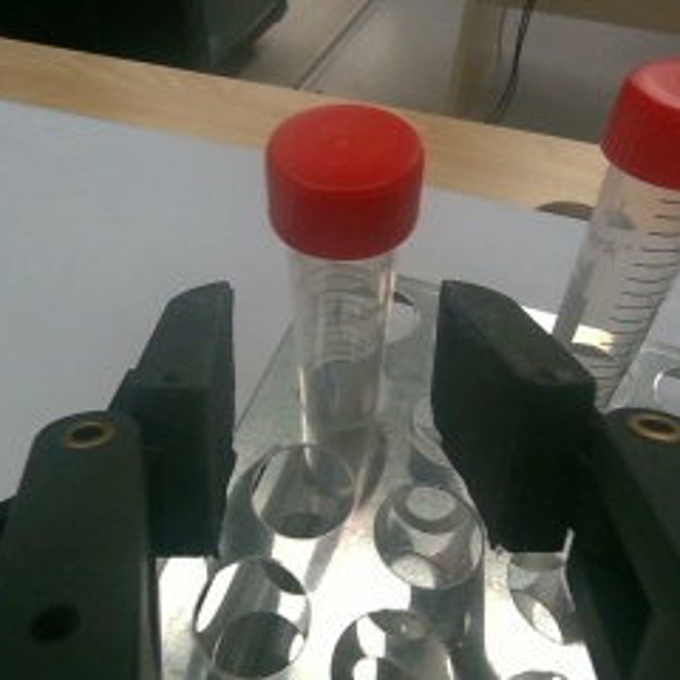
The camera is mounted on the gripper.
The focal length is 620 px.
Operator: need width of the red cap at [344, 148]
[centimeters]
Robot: 2.0 centimeters or so.
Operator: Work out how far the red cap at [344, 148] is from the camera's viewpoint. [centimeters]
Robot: Its depth is about 8.0 centimeters.
